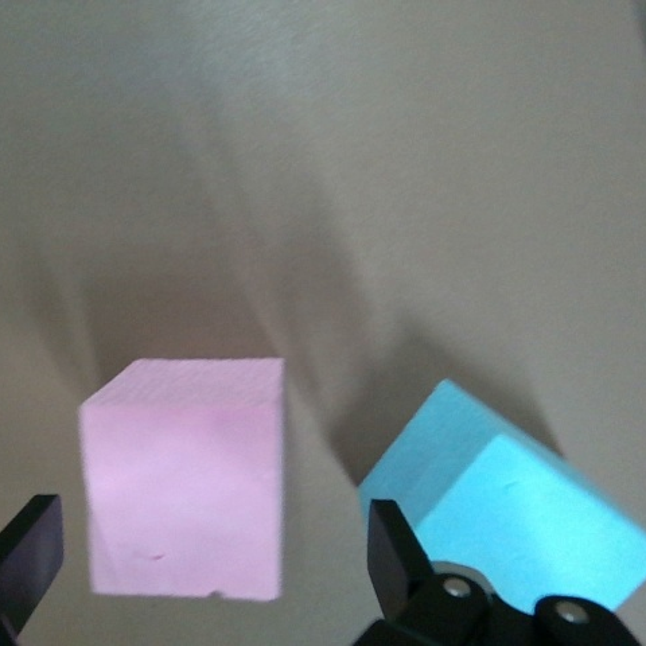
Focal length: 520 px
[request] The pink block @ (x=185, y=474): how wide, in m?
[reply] 0.061m
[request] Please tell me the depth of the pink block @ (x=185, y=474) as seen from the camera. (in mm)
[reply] 157mm
